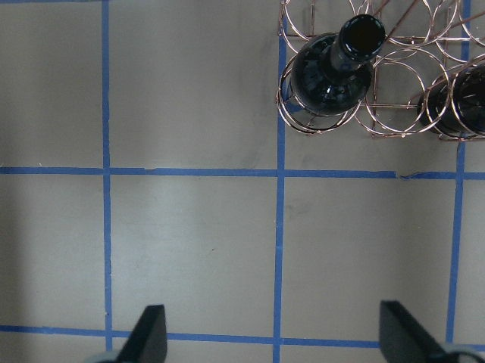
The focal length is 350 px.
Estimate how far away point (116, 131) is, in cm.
49.0
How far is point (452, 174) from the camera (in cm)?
46.6
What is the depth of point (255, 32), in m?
0.47
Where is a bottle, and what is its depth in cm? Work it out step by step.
Location: (330, 79)
Opposite edges: (299, 51), (371, 75)
Apparent span = √((371 - 299)² + (75 - 51)²) = 76 px
Physical span ≈ 6.6 cm
Depth = focal length × physical span / apparent span = 350 × 6.6 / 76 = 30.4 cm
